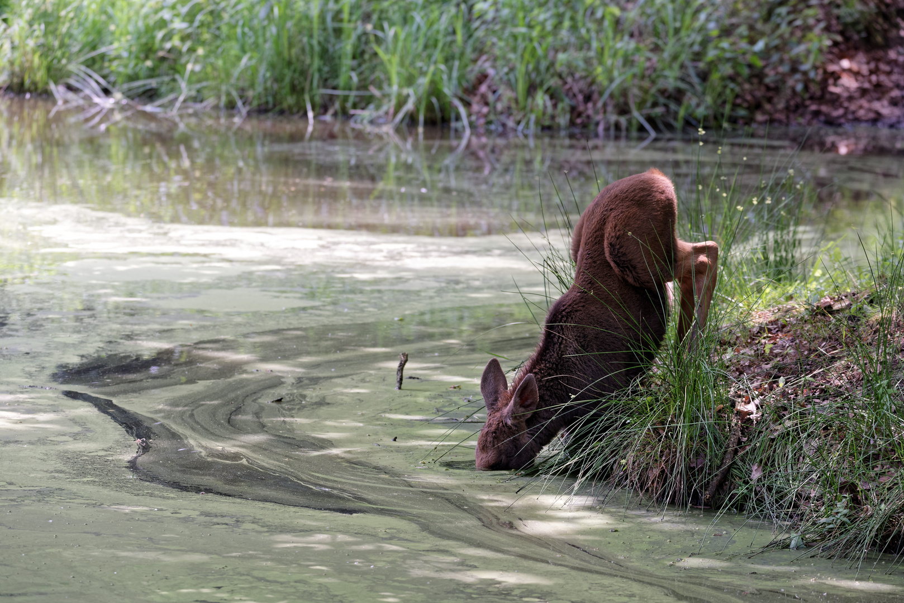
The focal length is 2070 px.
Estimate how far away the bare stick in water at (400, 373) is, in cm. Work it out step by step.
Edges: (405, 352), (396, 389)
Physical size ≈ 18.2 cm
Size in the image = √((405 - 396)² + (389 - 352)²) = 38 px
Depth = focal length · physical size / size in the image = 2070 · 18.2 / 38 = 991.4 cm
